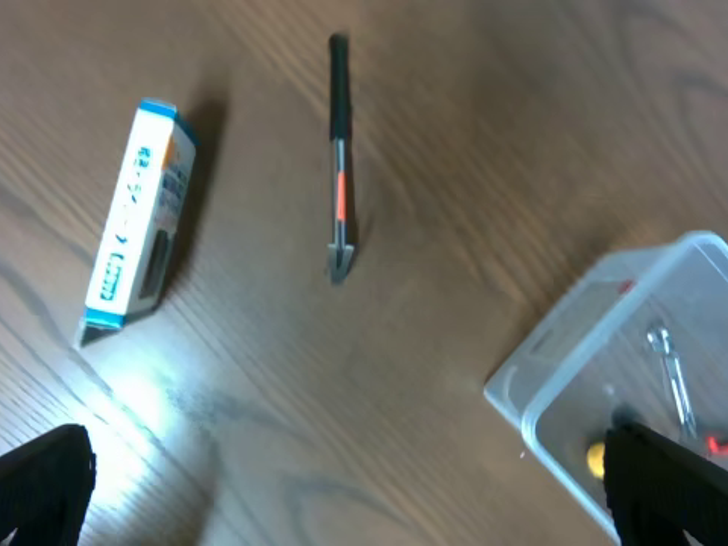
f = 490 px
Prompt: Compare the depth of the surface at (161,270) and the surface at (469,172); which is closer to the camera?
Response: The surface at (161,270).

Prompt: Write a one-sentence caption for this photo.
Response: A small printed box, a slim black-handled tool and a clear plastic bin of odds and ends sit on a wooden table between two gripper fingers.

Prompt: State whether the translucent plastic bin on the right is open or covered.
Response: The bin is open, with no lid on it.

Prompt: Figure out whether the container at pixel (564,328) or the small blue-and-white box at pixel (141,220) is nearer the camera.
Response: The small blue-and-white box.

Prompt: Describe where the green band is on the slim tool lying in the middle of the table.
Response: The band is orange-red, not green; it's on the shaft below the handle.

